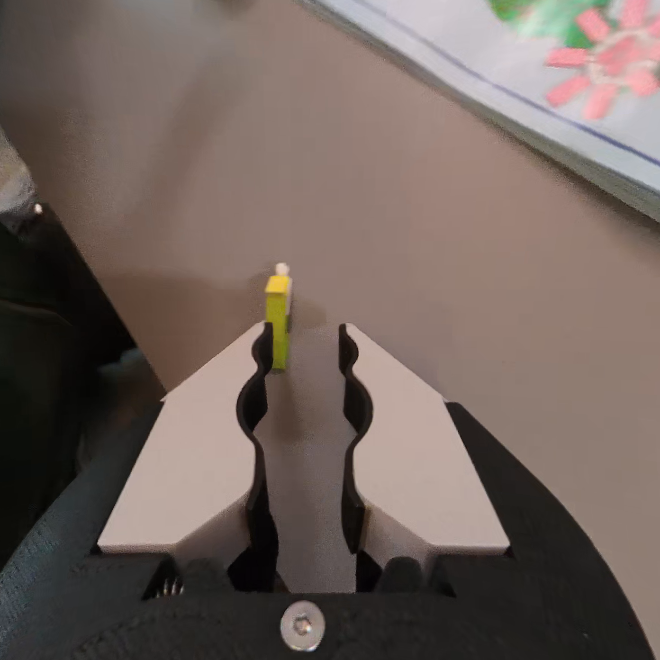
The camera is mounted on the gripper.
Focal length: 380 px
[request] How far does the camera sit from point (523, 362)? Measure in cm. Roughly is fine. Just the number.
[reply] 15
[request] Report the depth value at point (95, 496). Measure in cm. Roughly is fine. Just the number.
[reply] 7
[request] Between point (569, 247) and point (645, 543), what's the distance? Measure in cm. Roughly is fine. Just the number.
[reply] 11
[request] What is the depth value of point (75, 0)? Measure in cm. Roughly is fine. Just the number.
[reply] 20
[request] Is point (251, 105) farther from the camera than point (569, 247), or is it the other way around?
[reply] point (251, 105)
